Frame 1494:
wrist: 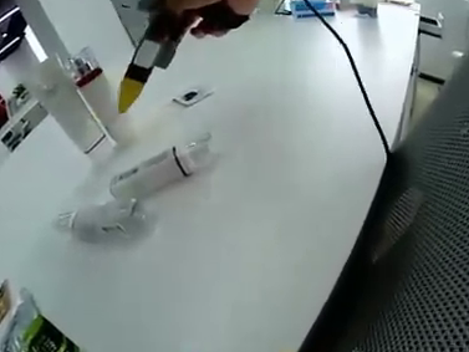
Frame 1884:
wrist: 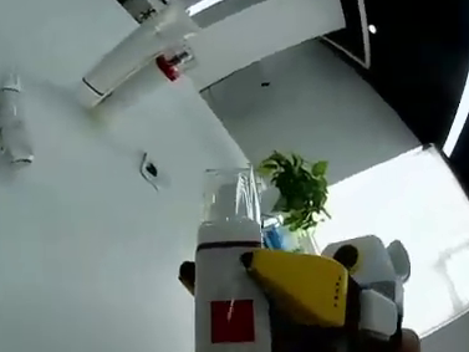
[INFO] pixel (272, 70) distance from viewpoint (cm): 355.6
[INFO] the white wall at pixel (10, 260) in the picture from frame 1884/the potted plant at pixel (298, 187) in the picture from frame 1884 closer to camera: white wall
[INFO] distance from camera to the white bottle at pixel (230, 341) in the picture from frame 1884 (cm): 7.6
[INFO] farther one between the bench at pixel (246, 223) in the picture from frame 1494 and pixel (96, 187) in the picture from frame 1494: pixel (96, 187) in the picture from frame 1494
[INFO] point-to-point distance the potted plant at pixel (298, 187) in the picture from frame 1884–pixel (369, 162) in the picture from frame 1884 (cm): 184.7
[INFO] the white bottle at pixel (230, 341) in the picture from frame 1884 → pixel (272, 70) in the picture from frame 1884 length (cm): 386.9
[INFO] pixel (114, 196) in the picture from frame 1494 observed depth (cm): 26.6
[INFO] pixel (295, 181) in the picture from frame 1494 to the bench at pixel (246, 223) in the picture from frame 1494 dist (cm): 5.9
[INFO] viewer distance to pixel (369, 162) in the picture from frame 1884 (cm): 254.7
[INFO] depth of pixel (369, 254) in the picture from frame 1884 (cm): 17.5
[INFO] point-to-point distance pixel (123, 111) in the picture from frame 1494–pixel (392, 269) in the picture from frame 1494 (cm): 32.1
